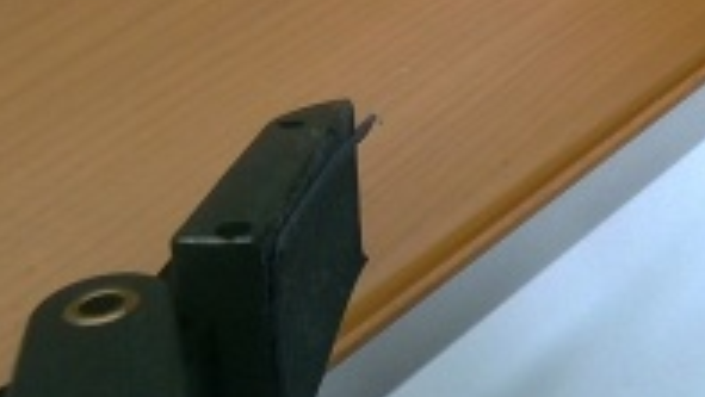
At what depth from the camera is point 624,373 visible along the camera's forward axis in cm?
15.0

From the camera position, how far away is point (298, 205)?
0.266ft

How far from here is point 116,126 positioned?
0.572 feet

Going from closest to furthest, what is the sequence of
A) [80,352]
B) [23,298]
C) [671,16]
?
[80,352] < [23,298] < [671,16]

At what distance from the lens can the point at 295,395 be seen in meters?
0.082

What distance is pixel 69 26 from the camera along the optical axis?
18.5 centimetres

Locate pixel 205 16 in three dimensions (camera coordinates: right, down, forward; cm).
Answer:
(-3.3, -4.3, 18.6)

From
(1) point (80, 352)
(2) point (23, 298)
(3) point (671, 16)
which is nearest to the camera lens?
(1) point (80, 352)

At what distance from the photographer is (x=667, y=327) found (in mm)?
153

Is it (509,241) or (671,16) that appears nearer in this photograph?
(509,241)

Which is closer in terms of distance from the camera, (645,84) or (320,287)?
(320,287)

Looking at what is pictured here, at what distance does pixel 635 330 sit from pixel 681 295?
0.013 meters

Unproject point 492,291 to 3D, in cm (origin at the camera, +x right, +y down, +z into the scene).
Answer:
(2.9, 1.9, 15.8)

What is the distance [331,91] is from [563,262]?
64mm

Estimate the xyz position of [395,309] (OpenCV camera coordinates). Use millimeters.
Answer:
(8, 20, 143)

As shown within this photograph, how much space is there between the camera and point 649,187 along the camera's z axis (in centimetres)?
16.6

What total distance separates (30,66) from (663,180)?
14.2 cm

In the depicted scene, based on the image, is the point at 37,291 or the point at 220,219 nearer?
the point at 220,219

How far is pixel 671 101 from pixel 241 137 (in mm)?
92

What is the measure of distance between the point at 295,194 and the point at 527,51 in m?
0.113

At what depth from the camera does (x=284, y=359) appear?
3.10 inches

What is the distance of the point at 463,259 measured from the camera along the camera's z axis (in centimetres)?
14.6

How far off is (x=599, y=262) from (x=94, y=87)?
0.115m
